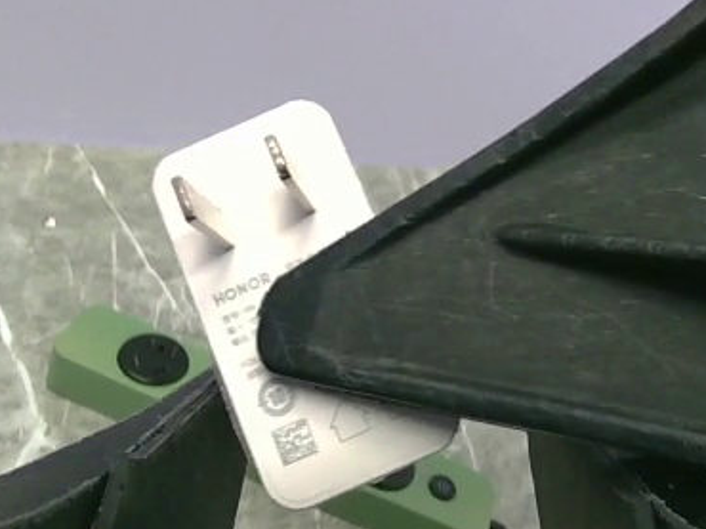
I'm aiming for the green power strip at (126, 363): left or right from here?
Left.

Is the gripper currently to the right of the plug at (241, 235), so that it must move left? Yes or no?
Yes.

Distance the end effector must still advance to come level with the green power strip at (126, 363)?
Approximately 133 mm.

Estimate the distance from the camera to the plug at (241, 235).
Approximately 107 mm.

